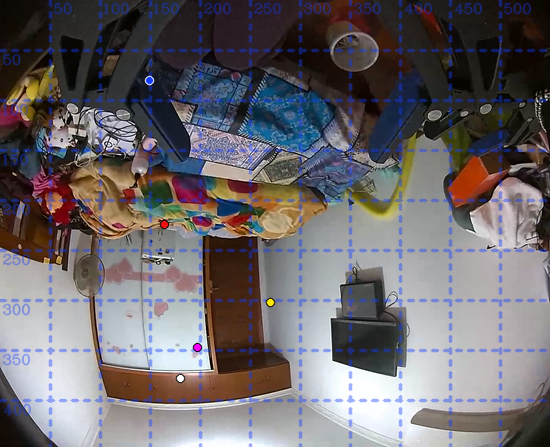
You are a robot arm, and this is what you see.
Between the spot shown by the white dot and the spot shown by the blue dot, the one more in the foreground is the spot shown by the blue dot.
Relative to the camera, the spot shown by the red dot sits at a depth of 1.37 metres.
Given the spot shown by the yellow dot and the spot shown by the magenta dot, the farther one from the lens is the spot shown by the yellow dot.
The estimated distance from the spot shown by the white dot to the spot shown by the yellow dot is 1.79 metres.
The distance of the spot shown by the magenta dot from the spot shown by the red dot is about 1.65 metres.
